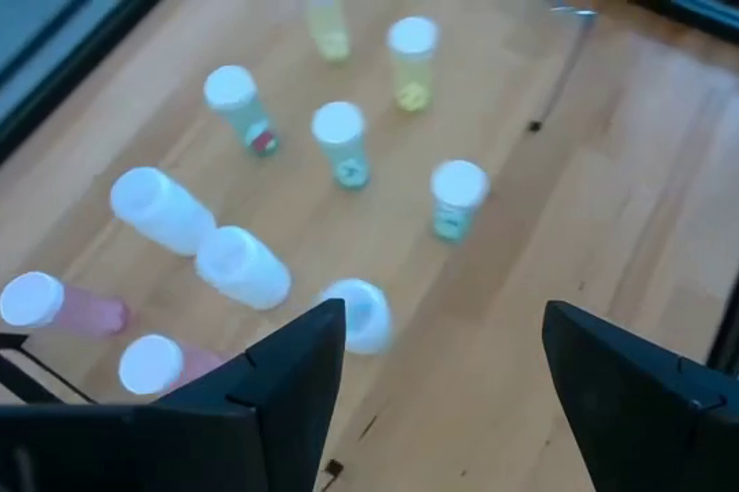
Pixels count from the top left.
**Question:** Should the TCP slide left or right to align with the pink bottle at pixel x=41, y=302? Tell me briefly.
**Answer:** Left, judging by the image.

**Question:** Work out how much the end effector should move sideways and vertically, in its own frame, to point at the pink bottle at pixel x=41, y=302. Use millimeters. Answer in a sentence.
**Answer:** Shift 186 millimetres left and 41 millimetres down.

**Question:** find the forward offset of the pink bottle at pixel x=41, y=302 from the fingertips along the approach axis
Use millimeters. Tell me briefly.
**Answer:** Roughly 94 millimetres ahead of the tips.

